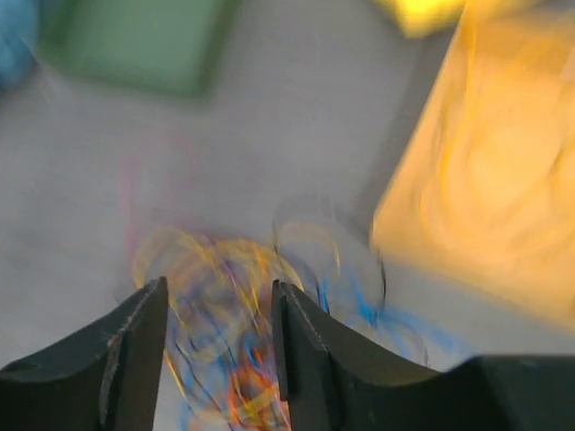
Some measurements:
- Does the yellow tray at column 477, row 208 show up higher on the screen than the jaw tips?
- Yes
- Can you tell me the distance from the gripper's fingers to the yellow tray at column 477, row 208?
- About 31.0 centimeters
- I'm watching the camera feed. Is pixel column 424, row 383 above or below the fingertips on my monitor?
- Below
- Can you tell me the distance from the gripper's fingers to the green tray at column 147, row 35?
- About 42.2 centimeters
